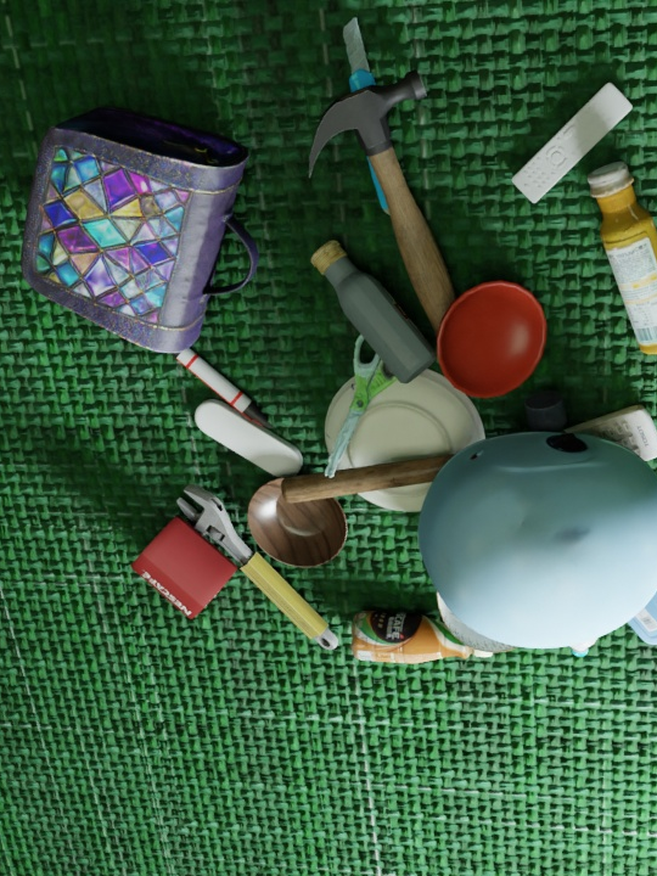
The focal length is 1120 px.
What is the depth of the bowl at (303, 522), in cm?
130.1
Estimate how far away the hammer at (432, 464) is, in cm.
120.2
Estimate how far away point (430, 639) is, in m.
1.297
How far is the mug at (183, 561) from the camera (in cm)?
134.0
